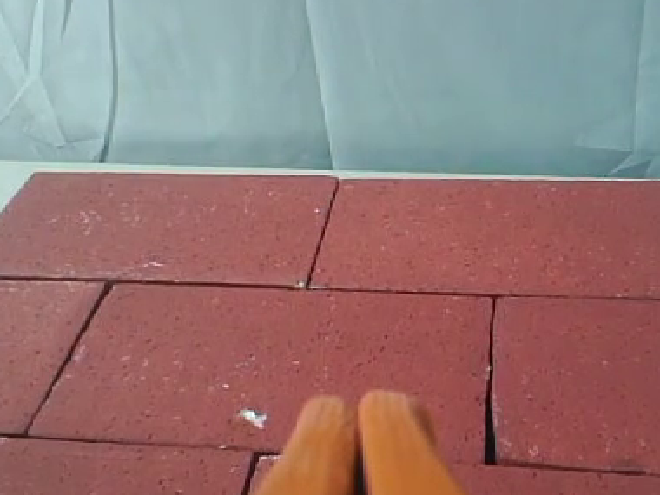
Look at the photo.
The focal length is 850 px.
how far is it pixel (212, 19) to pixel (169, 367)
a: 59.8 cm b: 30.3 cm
b: 30.3 cm
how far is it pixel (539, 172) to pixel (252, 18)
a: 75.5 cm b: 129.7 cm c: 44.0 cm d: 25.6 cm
d: 25.6 cm
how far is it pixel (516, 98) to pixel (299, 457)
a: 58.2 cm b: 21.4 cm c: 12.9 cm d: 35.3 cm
a: 58.2 cm
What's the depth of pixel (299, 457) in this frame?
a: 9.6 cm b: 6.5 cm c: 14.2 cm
a: 9.6 cm
